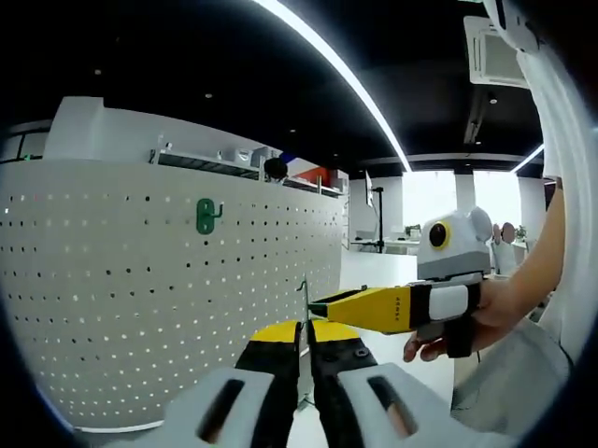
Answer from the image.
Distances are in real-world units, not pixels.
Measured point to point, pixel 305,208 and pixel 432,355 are 13.0 inches apart.
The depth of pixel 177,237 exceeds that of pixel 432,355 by 2.4 inches.
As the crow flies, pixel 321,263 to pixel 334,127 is 137.9 inches.
